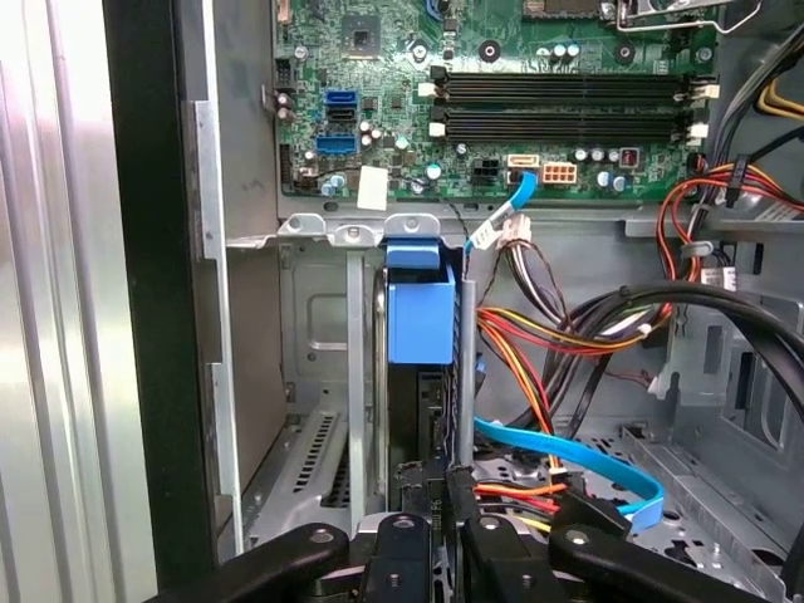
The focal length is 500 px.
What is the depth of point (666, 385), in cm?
26.7
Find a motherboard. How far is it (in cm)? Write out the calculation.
Position in the image: (450, 94)
Edges: (273, 97), (707, 103)
Size in pixels = √((707 - 273)² + (103 - 97)²) = 434 px
Actual size ≈ 24.1 cm
Depth = focal length × actual size / size in pixels = 500 × 24.1 / 434 = 27.8 cm
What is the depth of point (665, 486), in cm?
26.2
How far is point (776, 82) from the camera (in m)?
0.286
